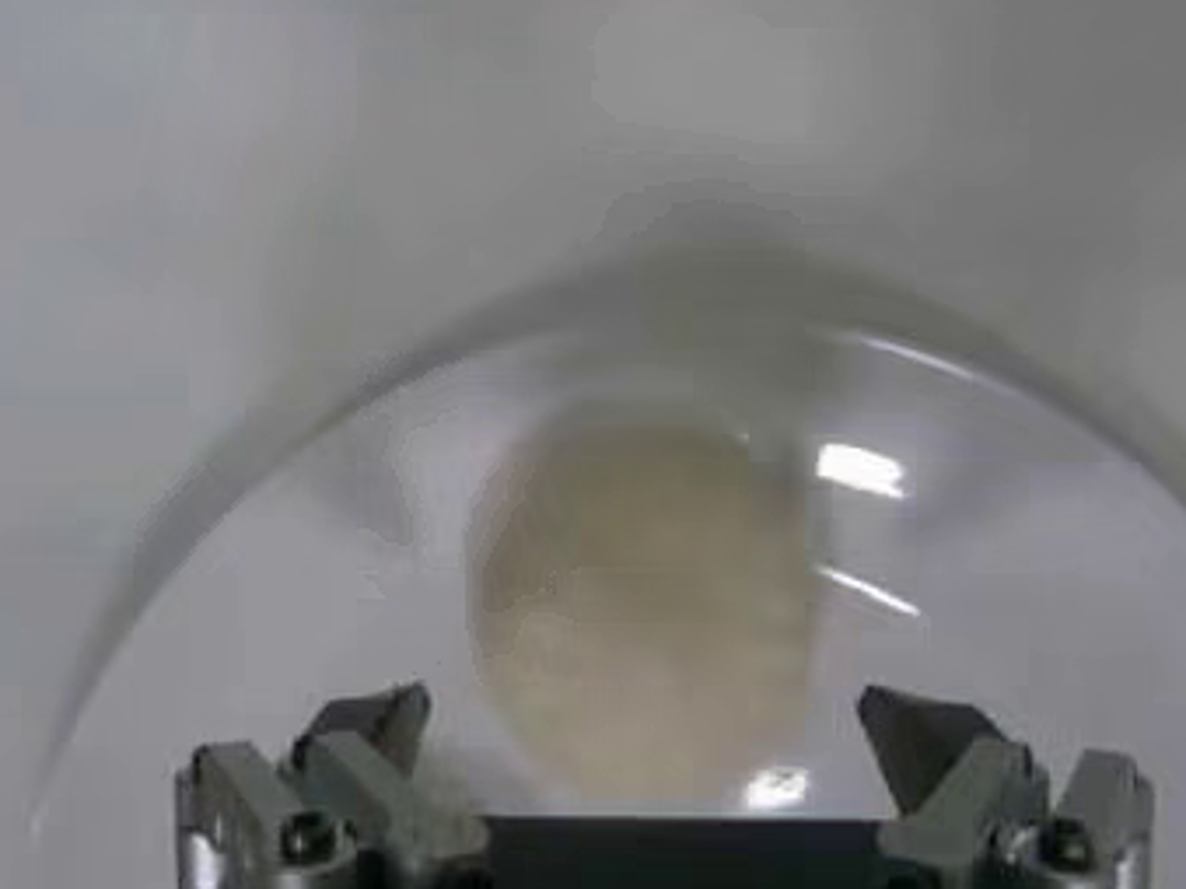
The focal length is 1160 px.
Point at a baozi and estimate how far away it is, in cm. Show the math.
Location: (645, 603)
Edges: (635, 795), (654, 407)
Size in the image = √((654 − 635)² + (795 − 407)²) = 388 px
Physical size ≈ 9.4 cm
Distance from the camera = focal length × physical size / size in the image = 1160 × 9.4 / 388 = 28.1 cm
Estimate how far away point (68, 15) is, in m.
0.30
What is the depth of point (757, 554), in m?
0.28
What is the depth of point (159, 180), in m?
0.30
